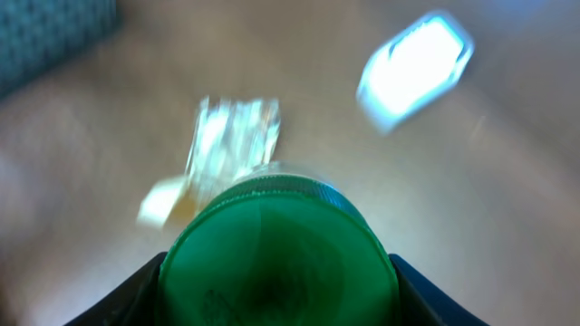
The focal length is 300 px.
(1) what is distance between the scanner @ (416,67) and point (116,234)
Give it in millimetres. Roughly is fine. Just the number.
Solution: 492
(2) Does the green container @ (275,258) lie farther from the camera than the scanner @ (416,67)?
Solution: No.
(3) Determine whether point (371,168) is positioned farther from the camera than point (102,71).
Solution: No.
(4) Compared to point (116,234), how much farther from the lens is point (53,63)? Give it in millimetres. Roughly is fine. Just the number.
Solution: 73
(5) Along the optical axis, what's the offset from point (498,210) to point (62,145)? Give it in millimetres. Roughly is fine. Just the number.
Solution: 64
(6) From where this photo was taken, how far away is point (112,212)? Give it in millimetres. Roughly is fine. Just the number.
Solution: 439
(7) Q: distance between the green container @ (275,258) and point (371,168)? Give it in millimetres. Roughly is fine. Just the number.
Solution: 391
